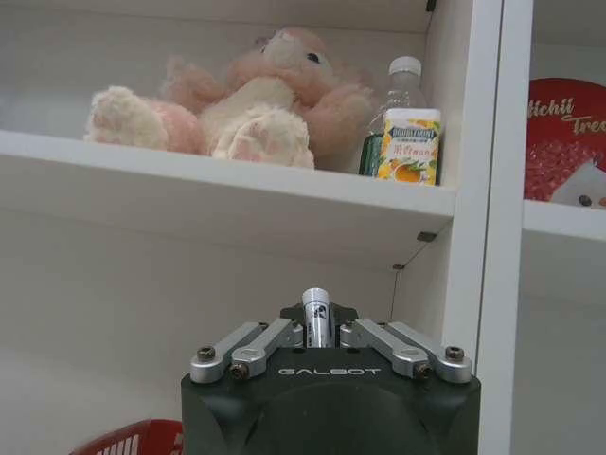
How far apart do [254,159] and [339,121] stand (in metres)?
0.136

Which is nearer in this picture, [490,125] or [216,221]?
[490,125]

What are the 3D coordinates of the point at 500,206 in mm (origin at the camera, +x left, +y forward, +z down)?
(-117, 212, -14)

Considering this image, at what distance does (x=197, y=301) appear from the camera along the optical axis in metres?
0.461

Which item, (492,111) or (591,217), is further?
(492,111)

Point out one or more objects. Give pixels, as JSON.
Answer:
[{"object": "pen", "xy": [316, 318]}]

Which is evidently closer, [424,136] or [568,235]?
[568,235]

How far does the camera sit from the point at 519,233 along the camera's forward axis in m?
0.208

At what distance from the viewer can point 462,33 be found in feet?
0.884

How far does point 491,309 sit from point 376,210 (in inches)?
3.33

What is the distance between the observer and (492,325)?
0.197m

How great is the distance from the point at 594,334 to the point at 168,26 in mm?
705

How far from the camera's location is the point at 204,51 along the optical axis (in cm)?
55.5

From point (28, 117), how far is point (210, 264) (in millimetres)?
386

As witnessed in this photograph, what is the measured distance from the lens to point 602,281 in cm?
28.8

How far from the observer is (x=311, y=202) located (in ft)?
0.784

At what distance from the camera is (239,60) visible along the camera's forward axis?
0.444 m

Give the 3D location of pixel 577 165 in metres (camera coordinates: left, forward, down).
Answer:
(-0.286, 0.376, -0.066)
